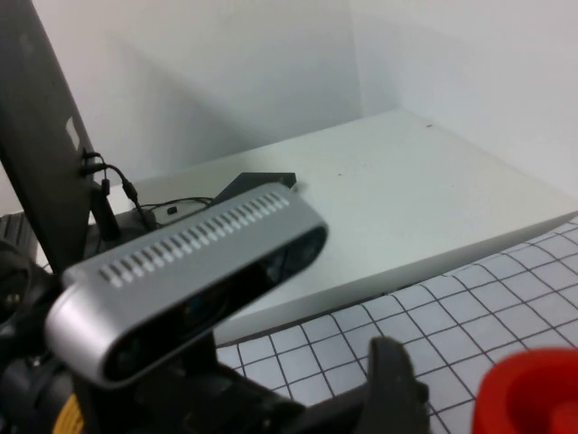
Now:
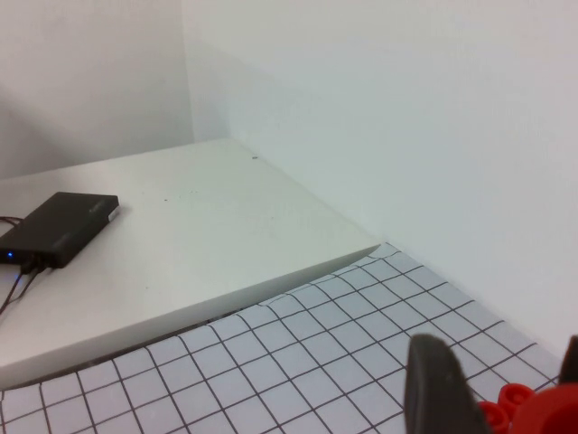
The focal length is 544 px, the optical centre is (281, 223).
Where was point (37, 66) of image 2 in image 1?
[218, 57]
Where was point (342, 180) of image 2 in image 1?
[534, 140]
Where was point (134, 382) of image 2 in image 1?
[322, 347]
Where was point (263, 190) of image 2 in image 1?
[440, 158]
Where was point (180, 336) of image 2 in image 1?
[363, 304]
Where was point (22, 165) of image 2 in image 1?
[208, 152]
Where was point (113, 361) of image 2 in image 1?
[301, 326]
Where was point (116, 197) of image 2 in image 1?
[293, 174]
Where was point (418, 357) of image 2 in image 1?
on the gripper
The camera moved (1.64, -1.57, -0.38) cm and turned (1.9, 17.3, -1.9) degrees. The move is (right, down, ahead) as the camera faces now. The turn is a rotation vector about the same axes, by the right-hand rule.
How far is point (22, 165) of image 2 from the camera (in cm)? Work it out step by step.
In image 1: (208, 152)
Lens distortion: small
With the camera's turn undone = (208, 152) rotated by (-1.9, -17.3, 1.9) degrees = (31, 159)
Parallax in x = 31 - 22 = 9 px, too small to triangulate
Depth by eye: about 118.7 cm
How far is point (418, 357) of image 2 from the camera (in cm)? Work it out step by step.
In image 1: it moves with the camera, so can't triangulate
Depth by eye: about 10.2 cm
